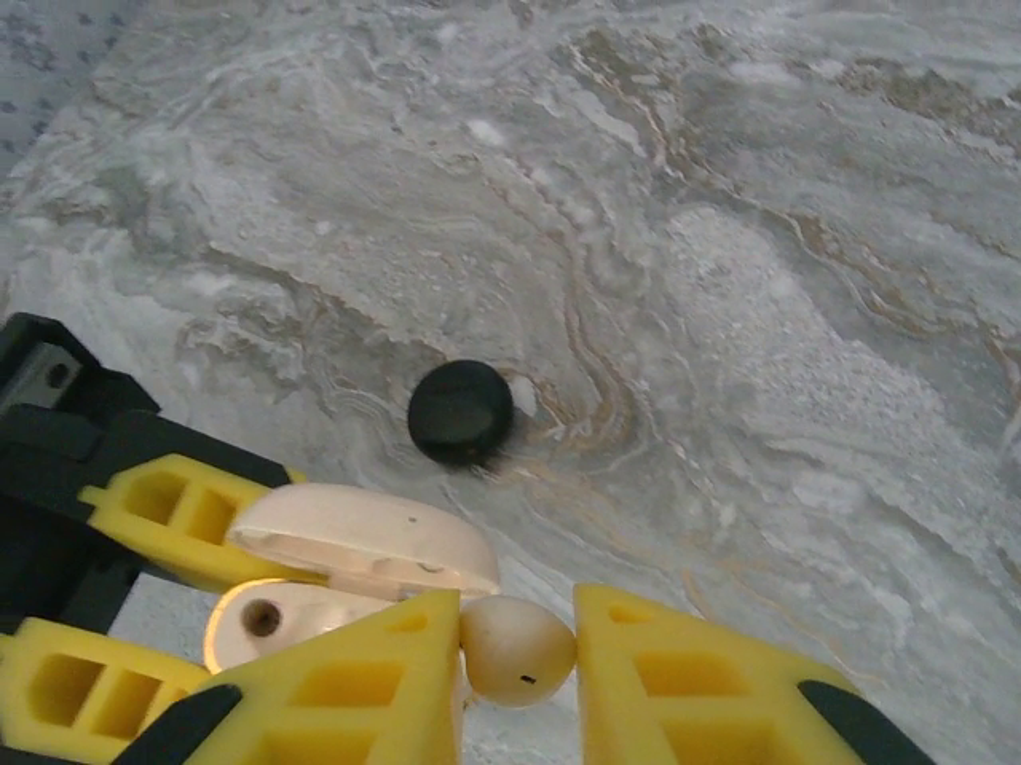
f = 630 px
1. Using the camera axes x right, y up, z backward, what are the x, y, z coordinates of the flat black round disc in cm?
(-2.3, -1.3, -27.3)
